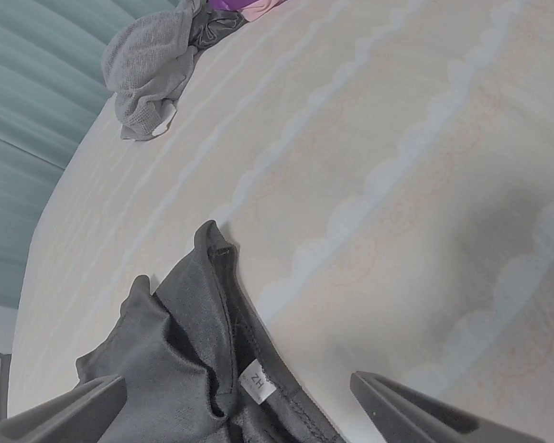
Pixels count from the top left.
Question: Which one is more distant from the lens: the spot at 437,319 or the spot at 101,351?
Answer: the spot at 101,351

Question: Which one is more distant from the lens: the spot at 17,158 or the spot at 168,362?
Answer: the spot at 17,158

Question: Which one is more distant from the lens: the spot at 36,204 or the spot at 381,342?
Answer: the spot at 36,204

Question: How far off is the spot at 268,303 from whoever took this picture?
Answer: 0.128 m

